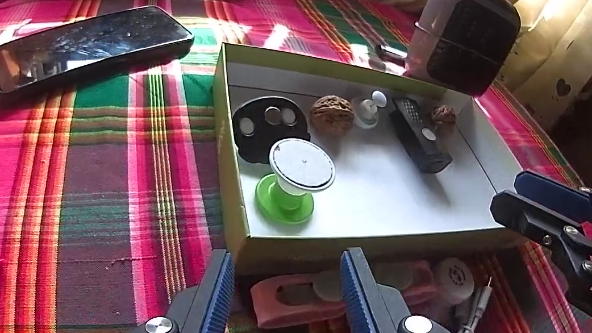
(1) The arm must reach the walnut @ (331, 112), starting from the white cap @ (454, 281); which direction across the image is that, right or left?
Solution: left
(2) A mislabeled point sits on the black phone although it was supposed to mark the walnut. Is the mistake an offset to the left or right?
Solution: left
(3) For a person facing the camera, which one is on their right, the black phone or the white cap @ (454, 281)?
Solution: the black phone
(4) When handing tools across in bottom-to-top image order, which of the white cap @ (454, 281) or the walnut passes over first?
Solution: the white cap
